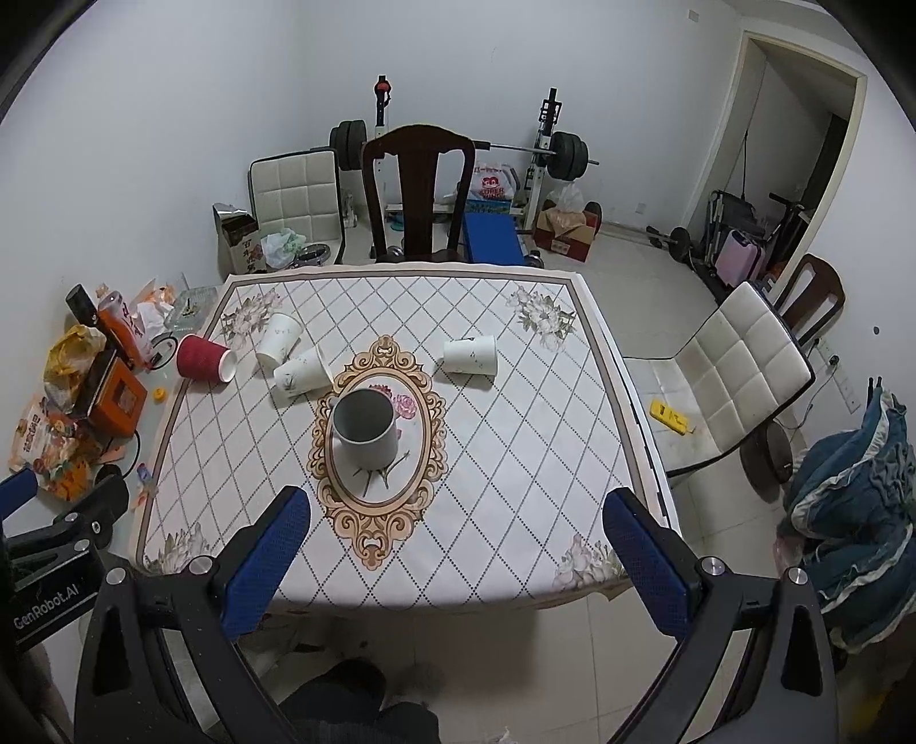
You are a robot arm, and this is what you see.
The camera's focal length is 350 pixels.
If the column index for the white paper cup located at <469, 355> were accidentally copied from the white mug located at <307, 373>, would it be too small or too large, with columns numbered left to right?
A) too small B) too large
A)
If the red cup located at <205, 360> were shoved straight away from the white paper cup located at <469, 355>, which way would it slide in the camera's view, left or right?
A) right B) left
B)
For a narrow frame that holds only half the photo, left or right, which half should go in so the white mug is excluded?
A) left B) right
B)
